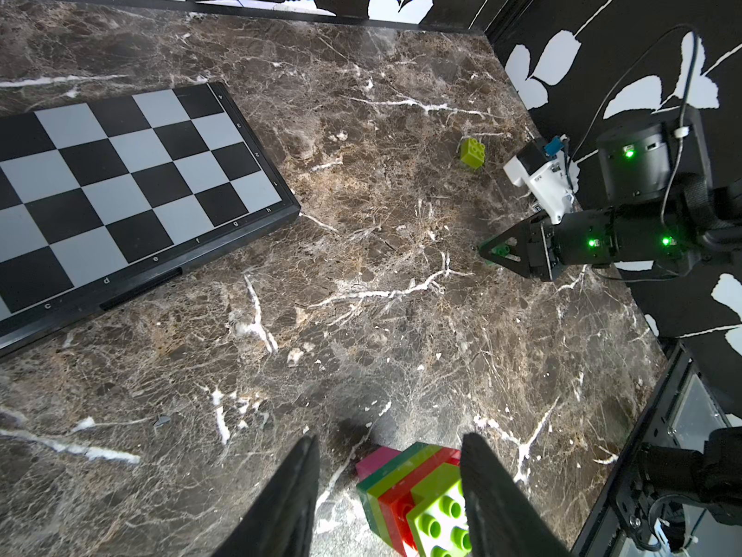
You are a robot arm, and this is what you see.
### How much left-right adjustment before the fingers are lined up with the green toy block at pixel <437, 517>?
right by 0.029 meters

### To aim at the lime green block at pixel <409, 459>, where should the TCP go, across and up or down?
right by 0.019 meters, then down by 0.146 meters

### Homework: in the wrist camera image, how far above or below the gripper axis is the green toy block at pixel <437, 517>?
down by 0.107 meters

### What distance along the pointing axis separates the jaws from the lime green block at pixel <409, 459>?
roughly 0.093 meters

### remaining TCP advance to the green toy block at pixel <437, 517>?
roughly 0.035 meters

